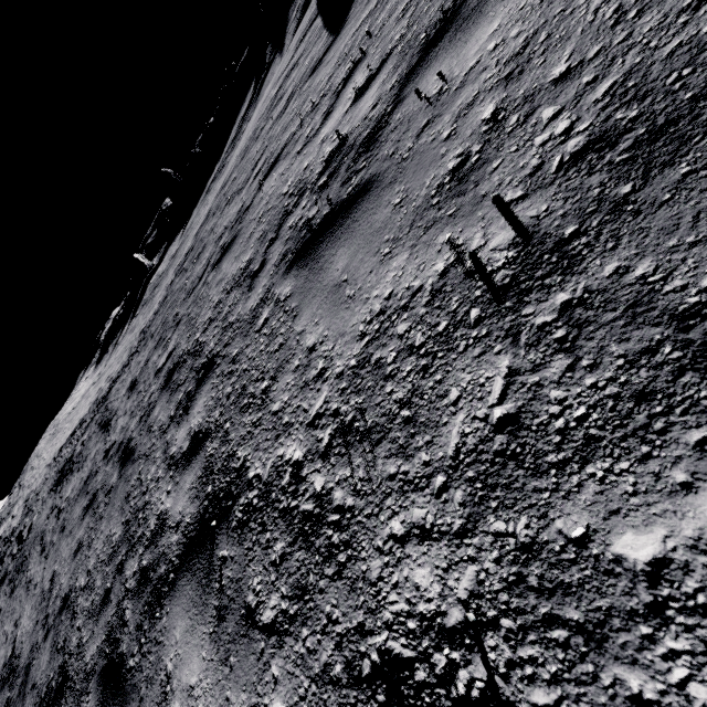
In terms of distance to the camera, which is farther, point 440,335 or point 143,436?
point 143,436

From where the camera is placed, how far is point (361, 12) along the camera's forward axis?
5.50 m

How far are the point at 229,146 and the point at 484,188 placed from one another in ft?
107

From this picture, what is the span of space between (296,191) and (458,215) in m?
3.03

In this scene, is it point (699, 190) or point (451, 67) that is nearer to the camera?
point (699, 190)

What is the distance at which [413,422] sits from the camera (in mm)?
1422

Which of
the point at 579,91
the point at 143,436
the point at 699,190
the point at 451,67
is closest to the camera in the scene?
the point at 699,190

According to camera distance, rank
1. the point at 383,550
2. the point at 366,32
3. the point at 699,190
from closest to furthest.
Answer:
the point at 699,190 → the point at 383,550 → the point at 366,32

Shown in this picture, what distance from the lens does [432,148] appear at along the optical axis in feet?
6.90

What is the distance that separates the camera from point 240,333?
380cm

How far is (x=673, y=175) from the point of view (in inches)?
39.7

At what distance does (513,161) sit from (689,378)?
1144 millimetres

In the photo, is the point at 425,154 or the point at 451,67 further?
the point at 451,67

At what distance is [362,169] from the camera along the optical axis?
2826 mm

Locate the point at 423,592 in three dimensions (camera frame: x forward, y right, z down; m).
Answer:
(1.12, 0.22, 0.76)

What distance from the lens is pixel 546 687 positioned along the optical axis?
0.81 meters

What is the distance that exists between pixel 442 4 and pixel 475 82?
1587 mm

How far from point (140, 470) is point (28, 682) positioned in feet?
14.8

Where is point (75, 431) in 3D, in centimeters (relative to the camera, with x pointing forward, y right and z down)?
(1905, -1497, 420)

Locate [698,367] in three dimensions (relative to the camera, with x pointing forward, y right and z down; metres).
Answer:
(0.81, 0.79, 0.03)

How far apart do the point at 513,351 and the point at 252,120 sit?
67.9 feet

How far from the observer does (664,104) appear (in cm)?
111

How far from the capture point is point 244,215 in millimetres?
6336
